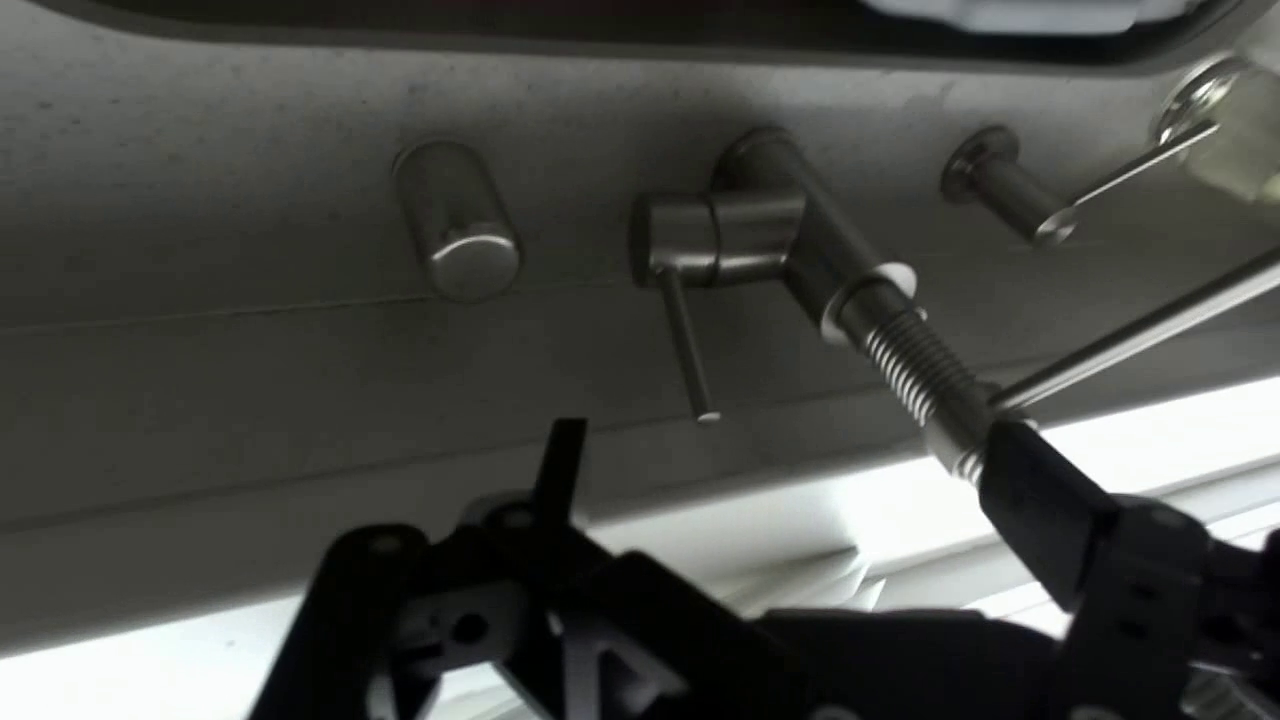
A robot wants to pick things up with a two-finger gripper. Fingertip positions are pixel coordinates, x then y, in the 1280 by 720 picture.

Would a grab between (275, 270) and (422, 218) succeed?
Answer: No

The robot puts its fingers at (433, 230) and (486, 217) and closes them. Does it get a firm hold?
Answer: No

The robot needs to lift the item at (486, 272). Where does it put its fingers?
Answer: [[387, 244], [531, 203]]

